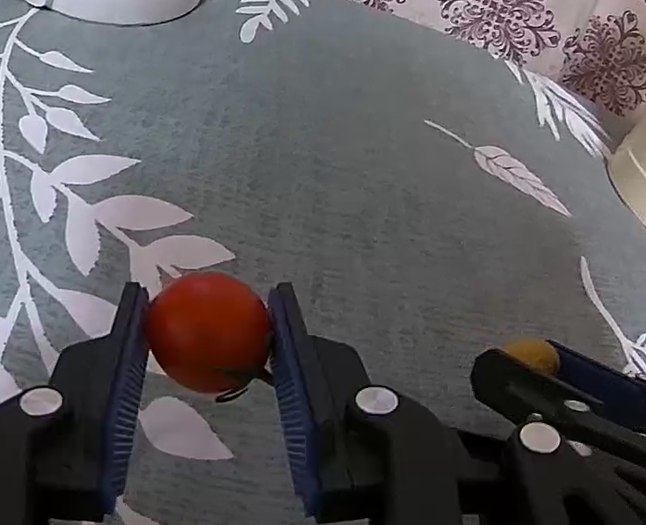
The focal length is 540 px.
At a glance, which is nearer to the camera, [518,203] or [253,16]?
[518,203]

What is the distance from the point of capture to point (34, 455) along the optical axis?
67mm

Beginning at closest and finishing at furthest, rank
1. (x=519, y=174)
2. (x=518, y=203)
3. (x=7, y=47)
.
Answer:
(x=7, y=47)
(x=518, y=203)
(x=519, y=174)

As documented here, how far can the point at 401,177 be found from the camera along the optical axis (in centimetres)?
28.7

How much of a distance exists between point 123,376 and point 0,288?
100 millimetres

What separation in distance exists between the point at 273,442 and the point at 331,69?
0.848 feet

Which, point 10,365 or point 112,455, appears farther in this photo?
point 10,365

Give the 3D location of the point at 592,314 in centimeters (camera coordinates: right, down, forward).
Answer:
(14.9, 3.3, 27.1)

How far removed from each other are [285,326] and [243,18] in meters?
0.315

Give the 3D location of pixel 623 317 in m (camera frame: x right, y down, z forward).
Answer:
(0.176, 0.039, 0.279)

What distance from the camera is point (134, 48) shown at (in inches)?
11.26

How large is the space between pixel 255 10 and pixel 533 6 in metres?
0.312

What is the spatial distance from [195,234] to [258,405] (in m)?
0.075

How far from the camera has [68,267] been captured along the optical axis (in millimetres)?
175

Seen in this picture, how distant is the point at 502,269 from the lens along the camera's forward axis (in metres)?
0.267

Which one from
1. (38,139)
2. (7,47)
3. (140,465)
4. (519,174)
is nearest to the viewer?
(140,465)

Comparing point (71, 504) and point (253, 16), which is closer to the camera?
point (71, 504)

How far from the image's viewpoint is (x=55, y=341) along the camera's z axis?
0.513ft

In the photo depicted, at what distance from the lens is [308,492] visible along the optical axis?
7.6 centimetres

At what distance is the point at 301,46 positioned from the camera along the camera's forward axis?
1.165 ft

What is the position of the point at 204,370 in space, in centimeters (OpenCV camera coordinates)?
(-2.4, 2.3, 11.0)

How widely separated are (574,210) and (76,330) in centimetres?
31.1

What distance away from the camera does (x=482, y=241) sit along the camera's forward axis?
0.276 metres
